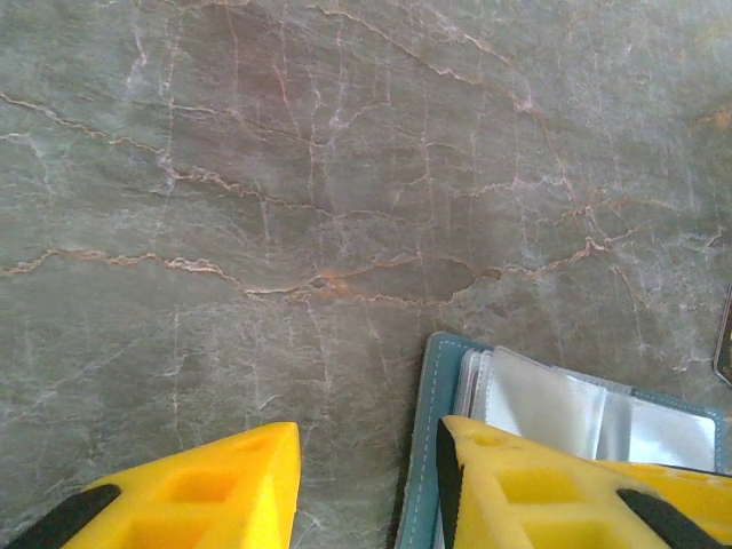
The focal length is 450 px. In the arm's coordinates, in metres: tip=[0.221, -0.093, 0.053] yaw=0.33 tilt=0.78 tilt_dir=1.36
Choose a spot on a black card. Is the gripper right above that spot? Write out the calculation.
Black card: pixel (723, 360)
Spot straight below the gripper: (298, 419)
Error right in the image ≈ 0.219 m
Error up in the image ≈ 0.016 m
Image right, in the arm's axes = (cos(yaw), sin(yaw)) = (cos(0.33), sin(0.33)) = (0.946, 0.324)
Image up, in the arm's axes = (-sin(yaw), cos(yaw)) = (-0.324, 0.946)
Move = error right × image right + error up × image up = 0.219 × (0.946, 0.324) + 0.016 × (-0.324, 0.946) = (0.202, 0.086) m
Goal = tip + move = (0.221, -0.093) + (0.202, 0.086) = (0.423, -0.007) m
Distance to move = √(0.202² + 0.086²) = 0.220 m
Lined up (within 0.02 m)? 0.220 ≥ 0.02, so no
